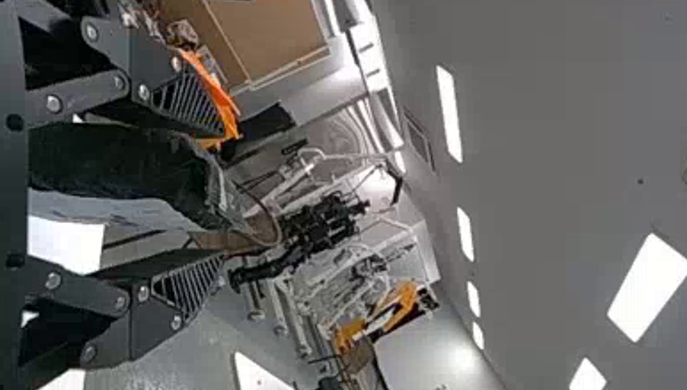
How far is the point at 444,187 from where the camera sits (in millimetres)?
5538

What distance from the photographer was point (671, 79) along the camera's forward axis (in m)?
1.724

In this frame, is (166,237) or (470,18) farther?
(470,18)

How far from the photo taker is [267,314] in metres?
3.805

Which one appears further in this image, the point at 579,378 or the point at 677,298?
the point at 579,378

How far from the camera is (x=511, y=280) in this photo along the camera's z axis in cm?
477.3

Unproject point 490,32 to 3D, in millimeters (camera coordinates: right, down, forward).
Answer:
(1108, -1224, 2866)

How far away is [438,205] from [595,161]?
12.101 feet

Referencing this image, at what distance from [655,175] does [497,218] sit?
7.593 feet

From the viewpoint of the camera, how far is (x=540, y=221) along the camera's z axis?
3.478 metres

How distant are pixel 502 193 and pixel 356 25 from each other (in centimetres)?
267.6

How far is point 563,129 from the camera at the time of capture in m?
2.600

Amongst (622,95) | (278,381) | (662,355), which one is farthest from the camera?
(662,355)

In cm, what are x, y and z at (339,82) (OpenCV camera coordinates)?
(-6.4, -165.1, 566.4)

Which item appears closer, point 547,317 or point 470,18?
point 470,18

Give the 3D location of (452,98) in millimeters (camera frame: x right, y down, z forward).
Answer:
(1129, -993, 3948)

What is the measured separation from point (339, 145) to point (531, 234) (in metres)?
2.759

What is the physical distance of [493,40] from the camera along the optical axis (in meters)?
2.859

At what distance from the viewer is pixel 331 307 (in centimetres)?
550.4

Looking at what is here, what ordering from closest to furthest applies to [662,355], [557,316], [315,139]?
[662,355] → [557,316] → [315,139]

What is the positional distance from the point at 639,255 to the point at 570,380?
9.800ft

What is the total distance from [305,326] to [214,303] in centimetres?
240.5

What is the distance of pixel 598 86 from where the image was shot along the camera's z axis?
2139 mm
